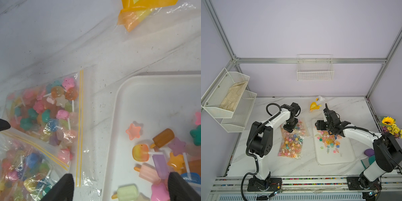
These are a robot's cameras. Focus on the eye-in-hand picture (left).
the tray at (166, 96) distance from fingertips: 13.0 cm.
